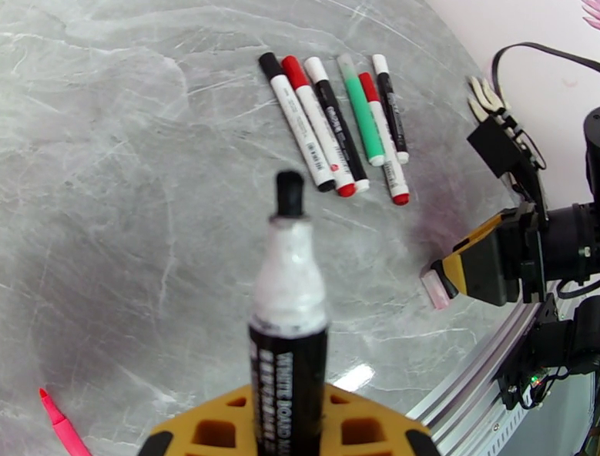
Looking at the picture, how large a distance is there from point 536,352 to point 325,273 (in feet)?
1.059

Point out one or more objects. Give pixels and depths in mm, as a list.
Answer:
- black marker (289,364): 53 mm

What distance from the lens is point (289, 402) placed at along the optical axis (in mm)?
54

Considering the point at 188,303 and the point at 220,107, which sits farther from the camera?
the point at 220,107

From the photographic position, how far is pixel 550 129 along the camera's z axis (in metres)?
0.442

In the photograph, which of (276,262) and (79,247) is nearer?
(276,262)

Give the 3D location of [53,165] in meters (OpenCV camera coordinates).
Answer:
(-0.186, -0.049, 0.186)

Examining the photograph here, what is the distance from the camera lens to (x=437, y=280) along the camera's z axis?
0.274 metres

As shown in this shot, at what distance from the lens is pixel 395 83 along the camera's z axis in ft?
1.138

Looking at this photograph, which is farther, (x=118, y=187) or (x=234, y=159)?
(x=234, y=159)

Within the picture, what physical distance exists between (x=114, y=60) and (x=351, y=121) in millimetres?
235

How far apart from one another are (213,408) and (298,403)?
0.030 meters

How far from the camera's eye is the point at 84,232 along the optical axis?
0.186 metres

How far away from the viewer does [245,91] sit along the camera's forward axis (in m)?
0.265

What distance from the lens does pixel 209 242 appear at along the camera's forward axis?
22.0 cm

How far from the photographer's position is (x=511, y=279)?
0.206m

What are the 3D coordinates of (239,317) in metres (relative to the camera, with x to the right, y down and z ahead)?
(-0.041, 0.061, 0.213)

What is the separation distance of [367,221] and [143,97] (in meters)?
0.218
